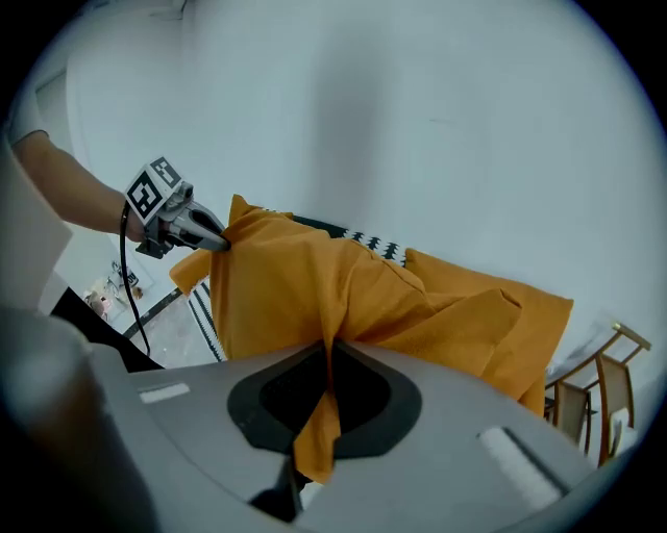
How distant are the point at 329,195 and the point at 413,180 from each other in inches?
12.52

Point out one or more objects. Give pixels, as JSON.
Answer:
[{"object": "cushion", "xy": [303, 292]}]

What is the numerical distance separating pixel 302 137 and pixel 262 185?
417mm

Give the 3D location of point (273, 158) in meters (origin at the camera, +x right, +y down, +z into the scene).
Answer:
(-0.280, -0.517, 0.641)

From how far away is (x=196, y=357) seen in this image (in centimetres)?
55.2

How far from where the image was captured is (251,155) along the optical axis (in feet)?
2.34

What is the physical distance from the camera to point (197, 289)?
77.4cm

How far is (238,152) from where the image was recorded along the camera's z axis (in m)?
0.77

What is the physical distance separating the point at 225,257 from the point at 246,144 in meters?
0.85

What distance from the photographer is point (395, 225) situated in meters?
0.50

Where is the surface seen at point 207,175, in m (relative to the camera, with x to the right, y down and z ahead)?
(-1.206, -0.885, 1.162)

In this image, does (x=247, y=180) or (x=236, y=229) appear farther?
(x=247, y=180)

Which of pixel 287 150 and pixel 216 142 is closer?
pixel 287 150

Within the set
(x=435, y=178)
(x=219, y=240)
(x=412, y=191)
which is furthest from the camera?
(x=412, y=191)

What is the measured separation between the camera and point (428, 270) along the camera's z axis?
34.6 centimetres

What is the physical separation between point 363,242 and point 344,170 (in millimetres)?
263

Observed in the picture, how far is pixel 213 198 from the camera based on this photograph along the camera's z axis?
124.0 centimetres

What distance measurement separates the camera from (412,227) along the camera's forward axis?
0.46m
